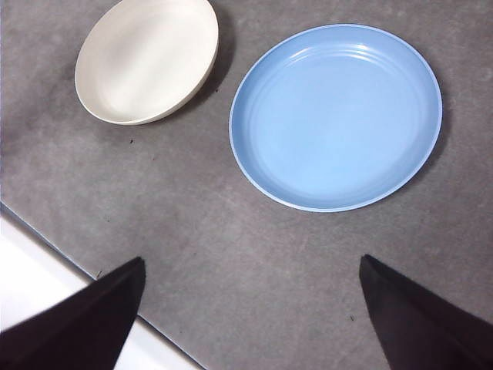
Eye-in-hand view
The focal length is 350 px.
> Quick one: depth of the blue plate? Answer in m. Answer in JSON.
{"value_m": 0.354}
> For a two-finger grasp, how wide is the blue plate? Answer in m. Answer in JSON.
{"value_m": 0.197}
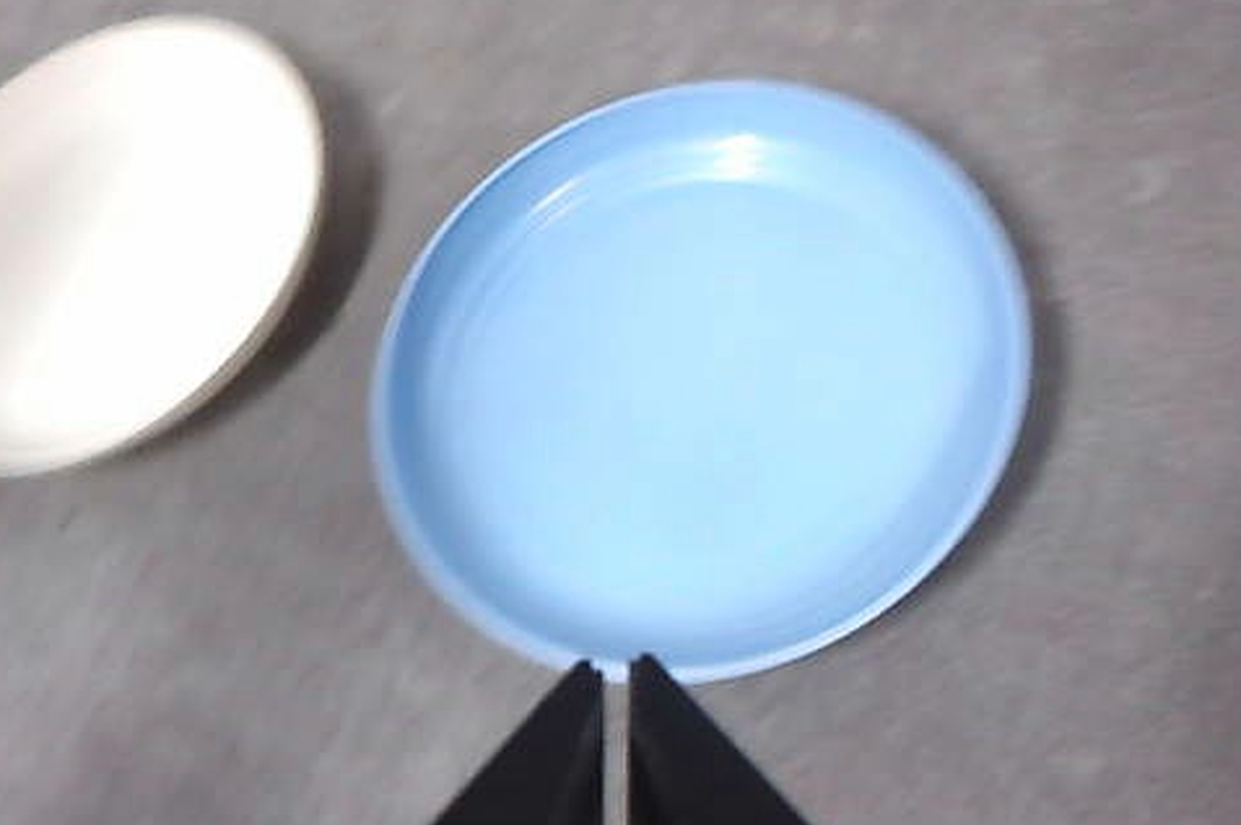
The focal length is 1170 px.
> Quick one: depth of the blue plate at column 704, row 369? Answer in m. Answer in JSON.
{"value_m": 0.372}
